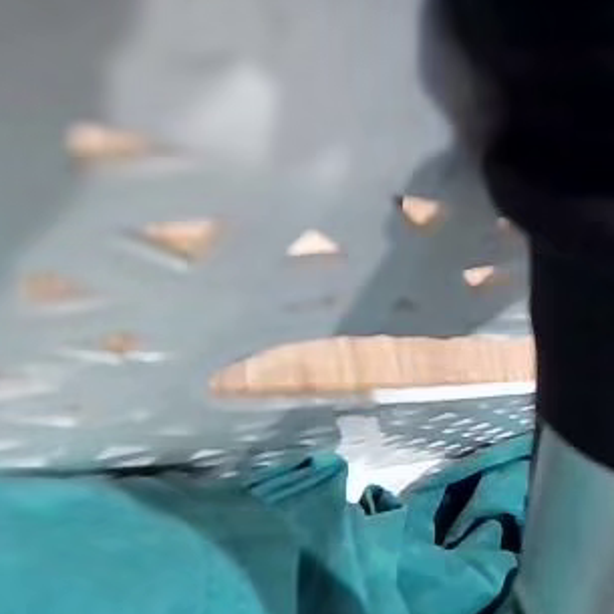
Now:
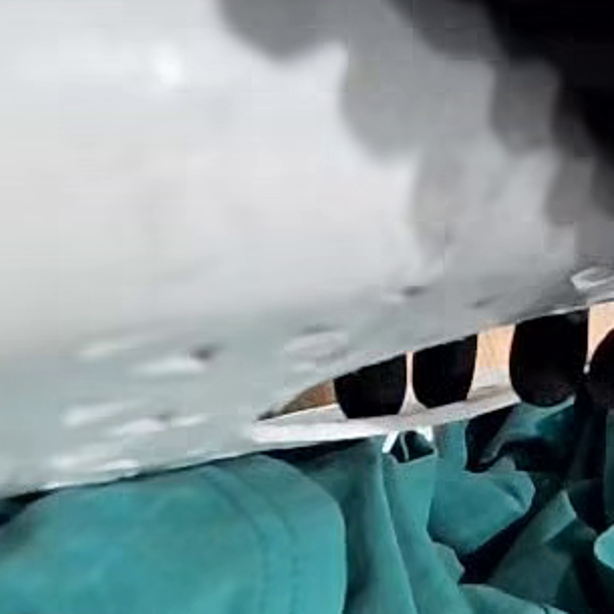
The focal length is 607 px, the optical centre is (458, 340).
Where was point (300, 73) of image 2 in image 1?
out of view
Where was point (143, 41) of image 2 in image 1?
out of view
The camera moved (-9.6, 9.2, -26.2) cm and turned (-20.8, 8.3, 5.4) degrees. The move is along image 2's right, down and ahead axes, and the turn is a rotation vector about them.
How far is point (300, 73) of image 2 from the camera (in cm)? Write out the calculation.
Match in image 1: out of view, so can't triangulate
Depth by eye ≈ 4.6 cm
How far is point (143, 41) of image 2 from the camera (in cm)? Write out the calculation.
Match in image 1: out of view, so can't triangulate
Depth by eye ≈ 4.2 cm
